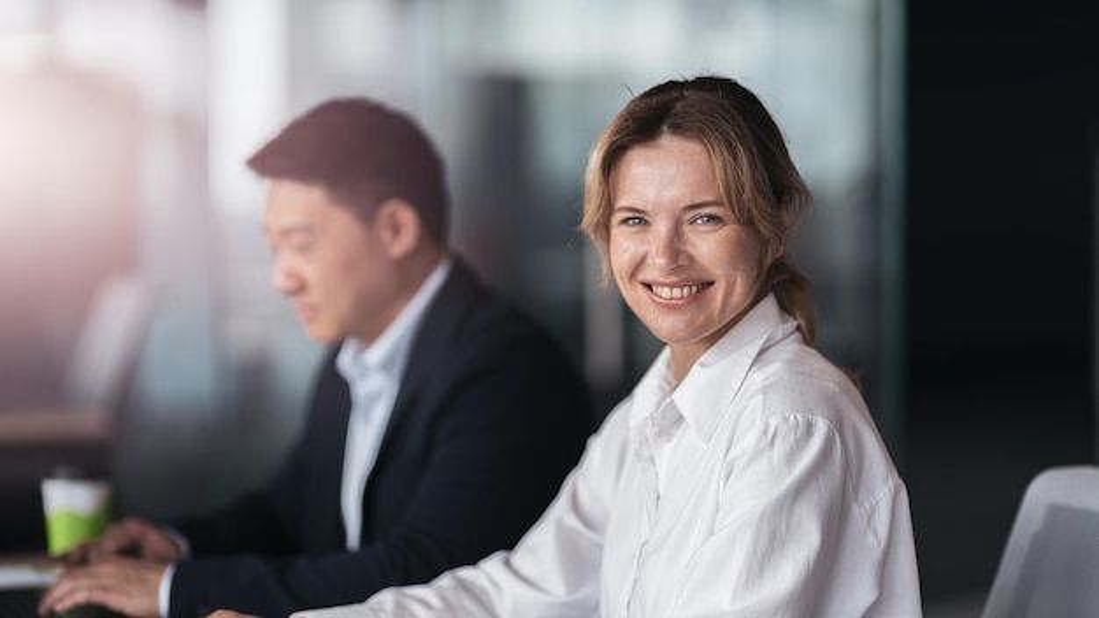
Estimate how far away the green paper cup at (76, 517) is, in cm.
266.9
